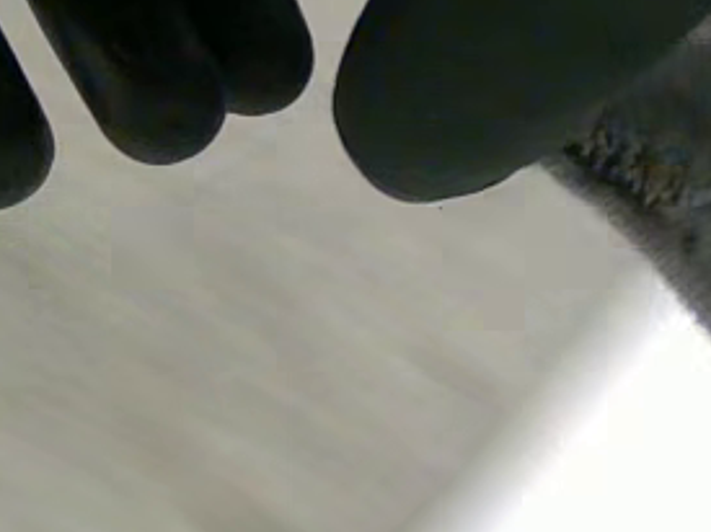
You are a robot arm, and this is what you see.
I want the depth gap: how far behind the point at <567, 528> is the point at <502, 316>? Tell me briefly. By about 15.4 cm.
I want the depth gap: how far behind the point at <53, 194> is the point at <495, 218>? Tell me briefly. By about 13.9 cm.
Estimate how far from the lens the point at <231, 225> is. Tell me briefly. Looks like 68.2 cm.
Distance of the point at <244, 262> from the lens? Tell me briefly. Estimated at 68.1 cm.
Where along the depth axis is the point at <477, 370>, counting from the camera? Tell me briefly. Roughly 74.2 cm from the viewpoint.
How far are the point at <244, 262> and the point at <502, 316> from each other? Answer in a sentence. My estimate is 20.1 cm.
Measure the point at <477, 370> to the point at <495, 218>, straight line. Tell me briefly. About 11.6 cm apart.
